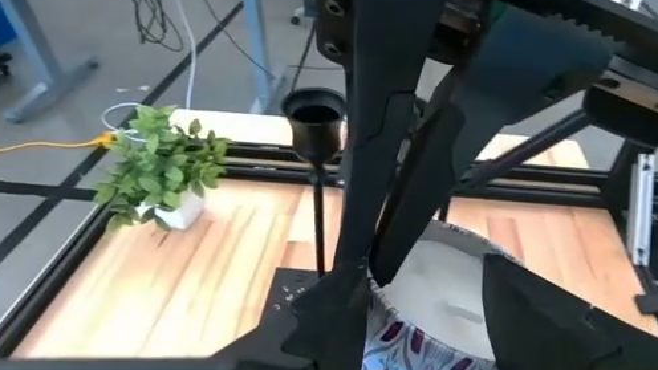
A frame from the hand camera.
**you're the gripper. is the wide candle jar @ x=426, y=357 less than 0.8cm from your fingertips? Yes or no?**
No

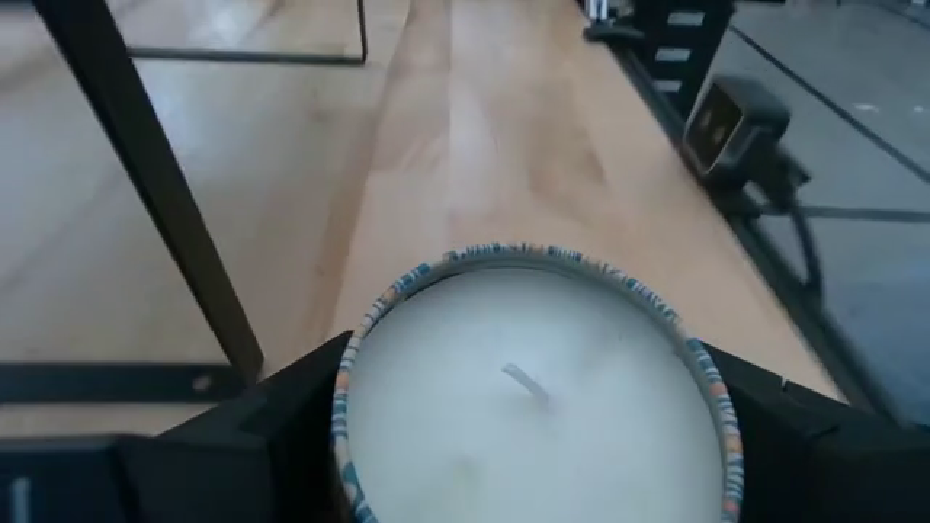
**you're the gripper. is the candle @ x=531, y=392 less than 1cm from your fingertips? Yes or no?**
No

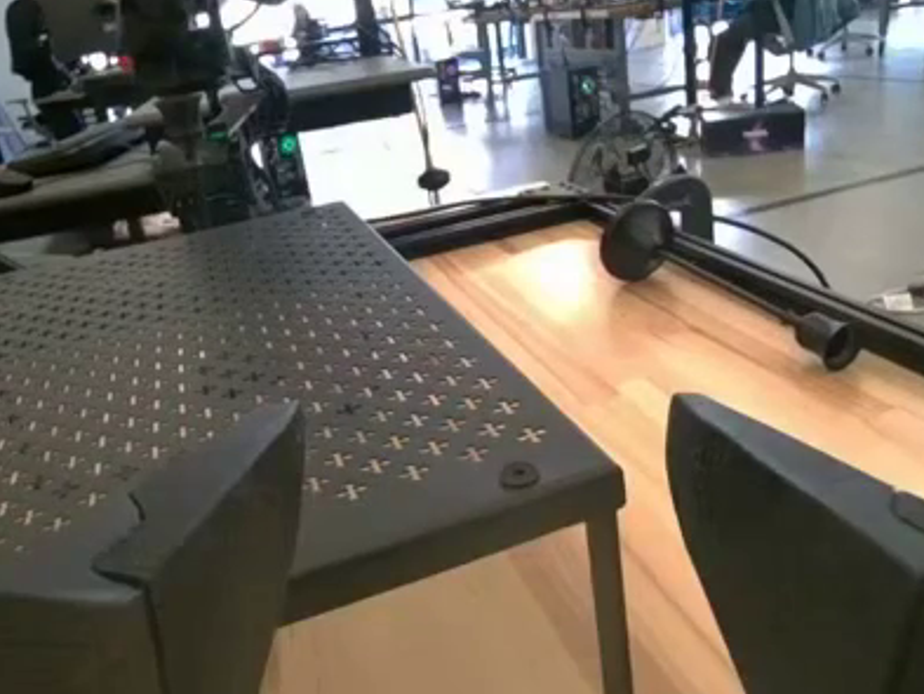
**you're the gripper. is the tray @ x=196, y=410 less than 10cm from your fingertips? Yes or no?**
No

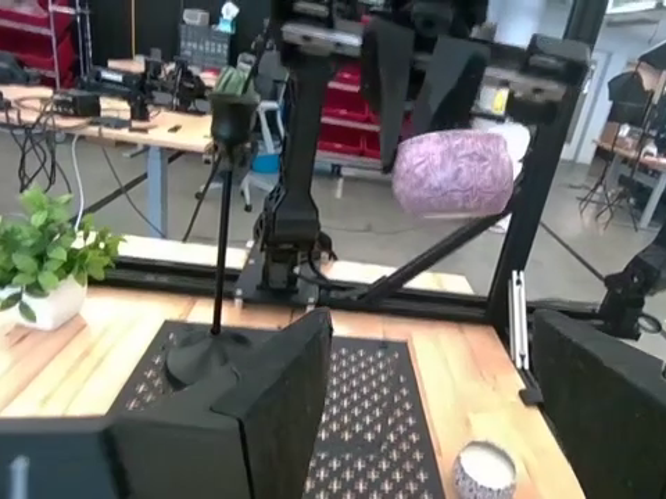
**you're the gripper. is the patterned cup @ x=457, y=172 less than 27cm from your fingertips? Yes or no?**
Yes

